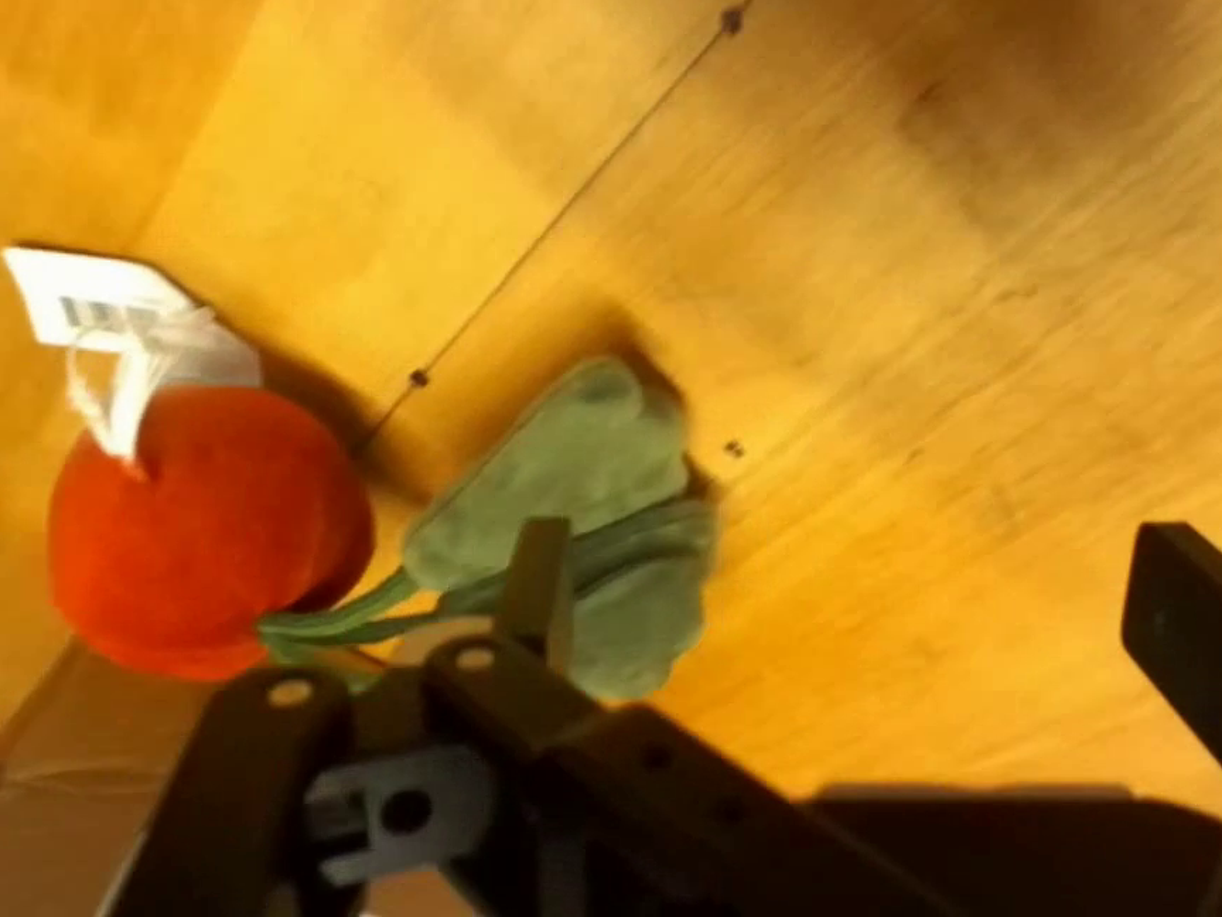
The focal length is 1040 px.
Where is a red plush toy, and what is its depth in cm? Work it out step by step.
Location: (210, 532)
Endpoints: (142, 422), (255, 628)
Apparent size = sqrt((255 - 142)^2 + (628 - 422)^2) = 235 px
Real size ≈ 5.7 cm
Distance from the camera = focal length * real size / apparent size = 1040 * 5.7 / 235 = 25.2 cm
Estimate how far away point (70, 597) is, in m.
0.248
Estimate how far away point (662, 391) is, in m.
0.274
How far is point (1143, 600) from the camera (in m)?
0.155
